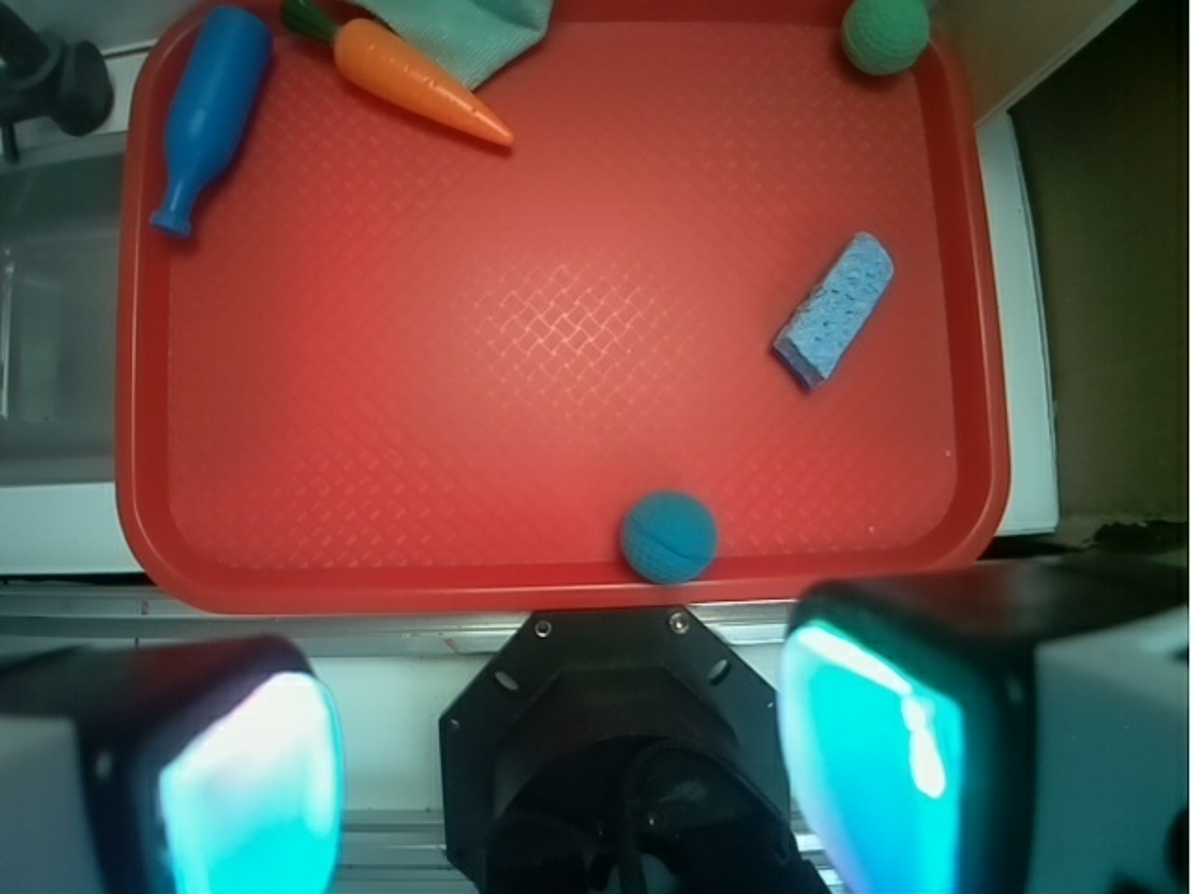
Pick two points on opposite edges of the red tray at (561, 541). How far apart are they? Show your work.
True span: about 40.8 cm
Edge pixels: (120, 307), (994, 307)
Span in the image = 994 - 120 = 874 px
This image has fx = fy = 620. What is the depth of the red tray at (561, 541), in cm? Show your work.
Distance = focal length * true span / span in the image = 620 * 40.8 / 874 = 28.9 cm
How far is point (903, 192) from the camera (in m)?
0.29
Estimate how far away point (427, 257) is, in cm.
28.8
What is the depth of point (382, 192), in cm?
28.9
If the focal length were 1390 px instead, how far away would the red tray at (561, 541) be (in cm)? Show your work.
Distance = focal length * true span / span in the image = 1390 * 40.8 / 874 = 64.9 cm
